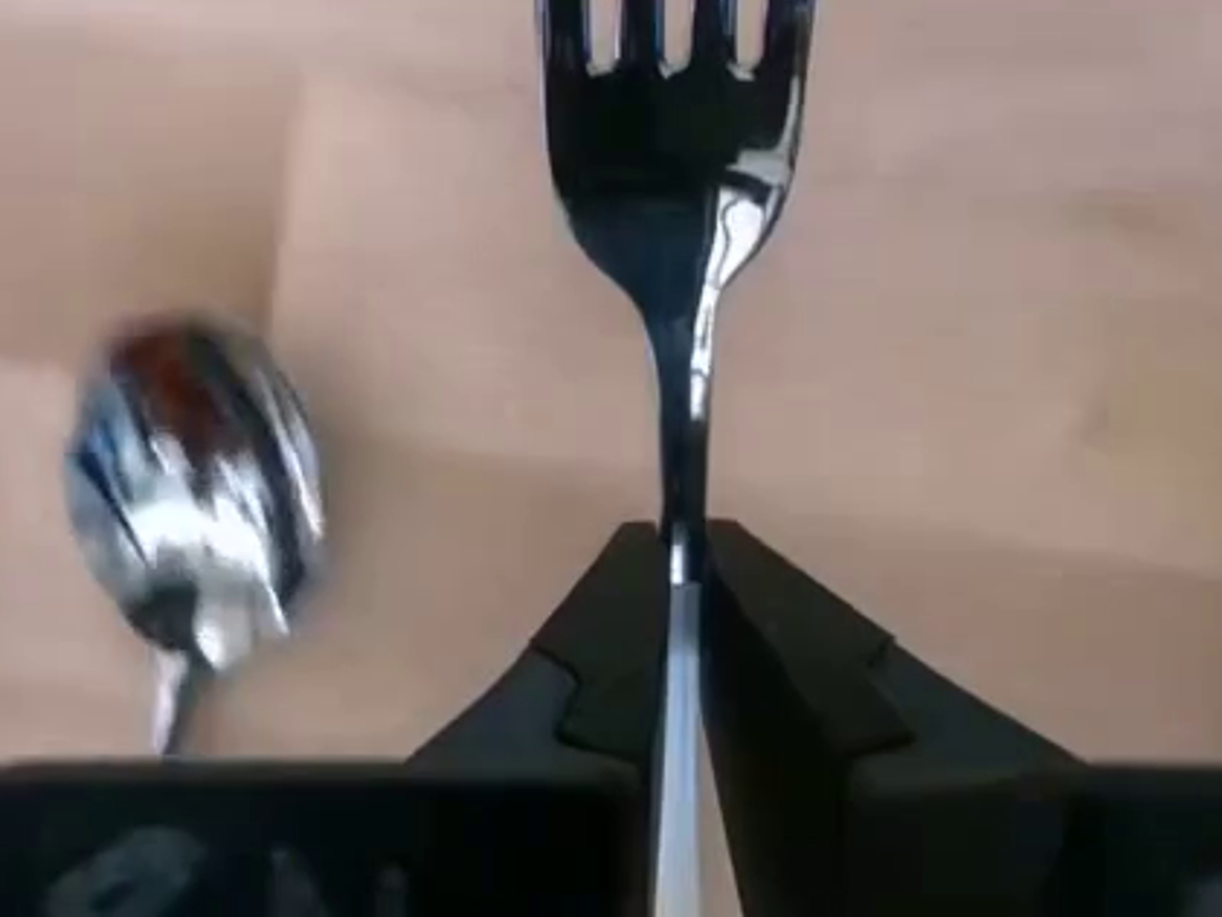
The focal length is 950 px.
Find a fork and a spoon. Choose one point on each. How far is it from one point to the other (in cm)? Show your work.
Fork: pixel (671, 149), depth ≈ 9.4 cm
Spoon: pixel (195, 494), depth ≈ 11.4 cm
Gap across the image ≈ 6.7 cm
Depth gap = 11.4 − 9.4 = 2.0 cm
Distance = √(gap across the image² + depth gap²) = √(6.7² + 2.0²) = 7.0 cm
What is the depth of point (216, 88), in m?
0.125
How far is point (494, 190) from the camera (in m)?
0.128
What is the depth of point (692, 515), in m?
0.100
